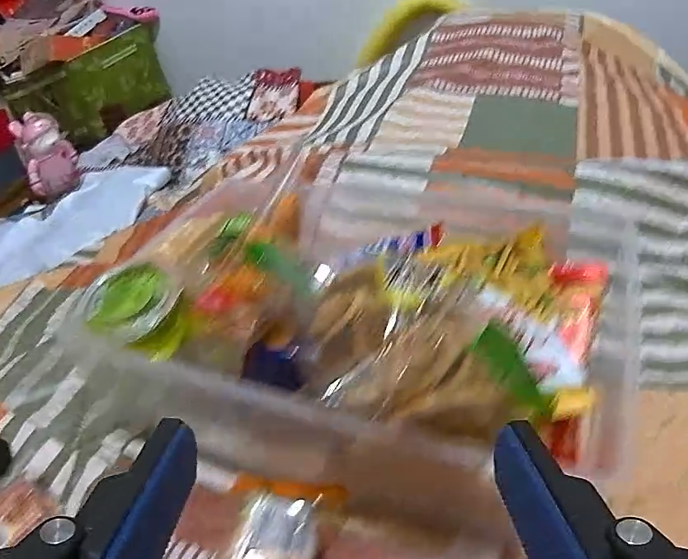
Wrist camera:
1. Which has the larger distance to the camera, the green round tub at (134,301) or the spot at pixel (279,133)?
spot at pixel (279,133)
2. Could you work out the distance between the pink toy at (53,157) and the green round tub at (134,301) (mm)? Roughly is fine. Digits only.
967
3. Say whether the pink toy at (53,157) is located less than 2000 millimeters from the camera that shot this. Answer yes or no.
Yes
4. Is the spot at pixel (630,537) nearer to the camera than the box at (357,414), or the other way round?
spot at pixel (630,537)
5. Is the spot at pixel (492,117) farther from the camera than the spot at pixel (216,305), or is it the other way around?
spot at pixel (492,117)
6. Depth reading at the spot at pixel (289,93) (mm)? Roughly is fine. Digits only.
1012
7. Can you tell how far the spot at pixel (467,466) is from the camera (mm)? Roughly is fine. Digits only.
149
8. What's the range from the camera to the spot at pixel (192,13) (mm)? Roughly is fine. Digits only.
1592
